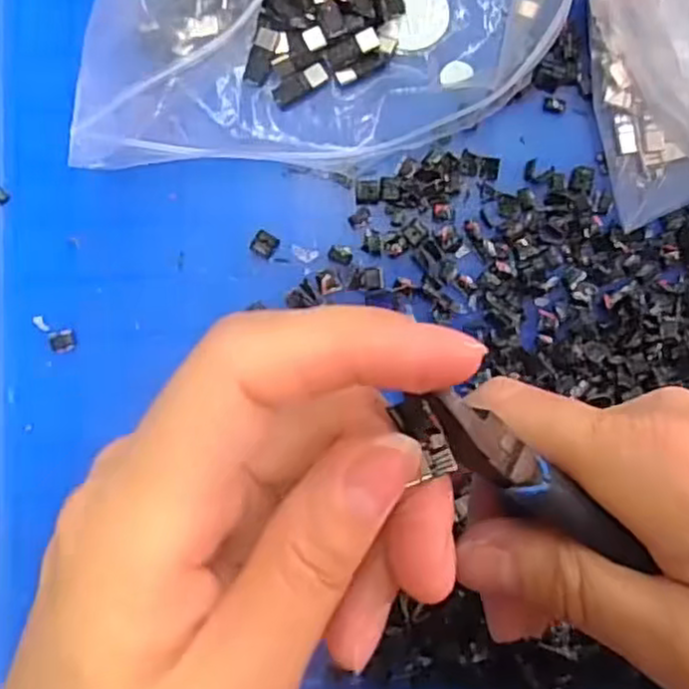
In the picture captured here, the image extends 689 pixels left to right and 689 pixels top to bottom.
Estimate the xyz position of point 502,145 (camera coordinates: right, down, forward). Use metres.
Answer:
(0.061, -0.077, 0.269)

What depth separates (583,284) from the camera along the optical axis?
0.27 m

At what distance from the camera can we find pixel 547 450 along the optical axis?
16.2 cm

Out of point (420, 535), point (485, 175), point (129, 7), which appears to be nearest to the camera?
point (420, 535)

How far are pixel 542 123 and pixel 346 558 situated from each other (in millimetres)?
193

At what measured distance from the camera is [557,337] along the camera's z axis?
0.27 meters

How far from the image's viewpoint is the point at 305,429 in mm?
149

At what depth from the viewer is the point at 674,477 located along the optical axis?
0.15m

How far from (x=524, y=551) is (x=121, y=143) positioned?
178 mm

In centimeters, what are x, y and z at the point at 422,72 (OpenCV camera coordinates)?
(3.0, -10.4, 26.5)

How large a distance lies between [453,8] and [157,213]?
5.37 inches

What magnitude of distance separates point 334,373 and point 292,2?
181 mm

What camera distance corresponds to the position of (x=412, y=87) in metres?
0.27

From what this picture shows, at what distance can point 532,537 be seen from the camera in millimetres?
168

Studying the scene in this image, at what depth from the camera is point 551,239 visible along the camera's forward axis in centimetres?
26.8

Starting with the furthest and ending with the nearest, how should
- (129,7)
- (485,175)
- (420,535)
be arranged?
(485,175) > (129,7) > (420,535)

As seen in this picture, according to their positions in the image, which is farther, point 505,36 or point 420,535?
point 505,36

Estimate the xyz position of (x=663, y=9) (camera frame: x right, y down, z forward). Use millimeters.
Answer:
(98, -103, 203)

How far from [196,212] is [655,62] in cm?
17.2

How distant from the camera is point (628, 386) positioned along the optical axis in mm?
266

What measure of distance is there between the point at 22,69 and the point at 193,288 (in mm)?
101

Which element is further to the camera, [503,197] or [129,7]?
[503,197]
